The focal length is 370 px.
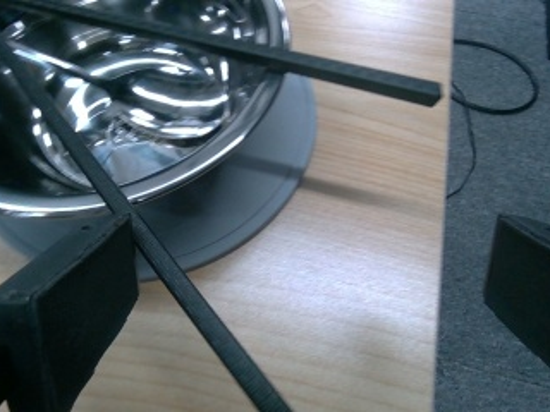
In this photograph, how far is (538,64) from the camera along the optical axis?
3.418 feet

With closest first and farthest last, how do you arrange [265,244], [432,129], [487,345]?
[265,244], [432,129], [487,345]

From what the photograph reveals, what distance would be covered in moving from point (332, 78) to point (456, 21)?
1.248 metres

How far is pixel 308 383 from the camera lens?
5.18 inches

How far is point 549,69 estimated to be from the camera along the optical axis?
1036 millimetres

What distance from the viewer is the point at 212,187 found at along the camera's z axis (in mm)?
159

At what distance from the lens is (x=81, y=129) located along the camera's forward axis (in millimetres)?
167

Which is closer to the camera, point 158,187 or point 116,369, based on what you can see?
point 158,187

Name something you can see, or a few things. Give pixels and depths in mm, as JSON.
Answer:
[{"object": "grey disc", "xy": [256, 181], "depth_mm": 160}, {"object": "wooden bench", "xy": [360, 284], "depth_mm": 146}, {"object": "steel bowl", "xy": [172, 129], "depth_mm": 162}]

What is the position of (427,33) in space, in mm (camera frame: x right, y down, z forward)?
(84, -95, 204)

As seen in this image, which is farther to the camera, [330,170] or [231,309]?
[330,170]

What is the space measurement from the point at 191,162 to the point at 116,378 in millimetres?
83

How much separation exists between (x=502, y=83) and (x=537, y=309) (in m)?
1.157

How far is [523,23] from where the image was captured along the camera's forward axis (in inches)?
43.88

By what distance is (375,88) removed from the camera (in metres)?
0.118

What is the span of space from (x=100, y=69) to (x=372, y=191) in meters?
0.140

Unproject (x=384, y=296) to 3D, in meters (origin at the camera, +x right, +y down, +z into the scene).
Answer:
(0.042, 0.035, 0.144)

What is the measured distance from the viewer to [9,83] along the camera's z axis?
15.4 cm
